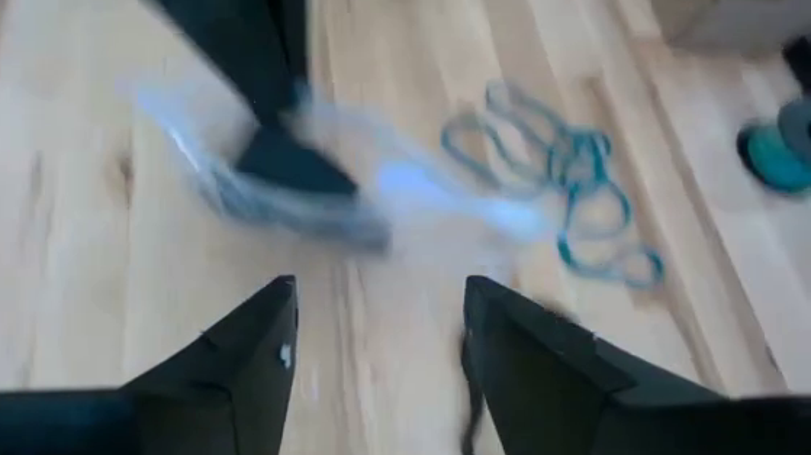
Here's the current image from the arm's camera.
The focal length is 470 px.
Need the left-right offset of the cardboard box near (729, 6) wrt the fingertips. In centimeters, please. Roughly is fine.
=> Right: 28 cm.
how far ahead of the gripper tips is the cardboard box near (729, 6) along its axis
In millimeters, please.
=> 296 mm.
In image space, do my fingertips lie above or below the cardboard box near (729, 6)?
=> Below.
